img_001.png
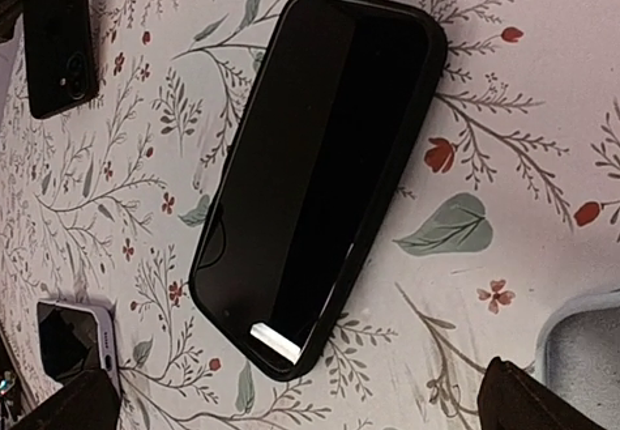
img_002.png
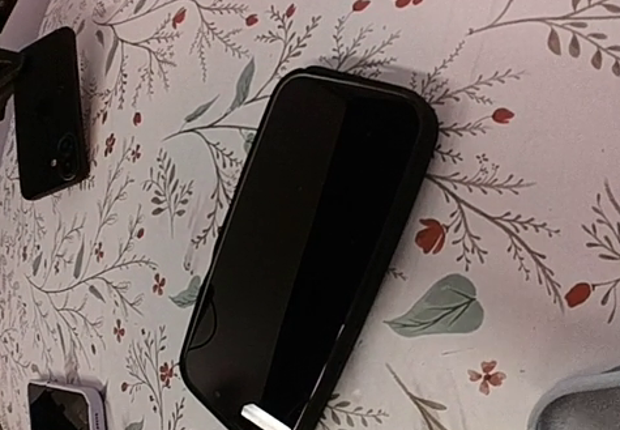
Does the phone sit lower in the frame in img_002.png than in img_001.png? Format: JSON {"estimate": "yes"}
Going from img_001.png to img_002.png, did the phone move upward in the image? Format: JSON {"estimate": "no"}
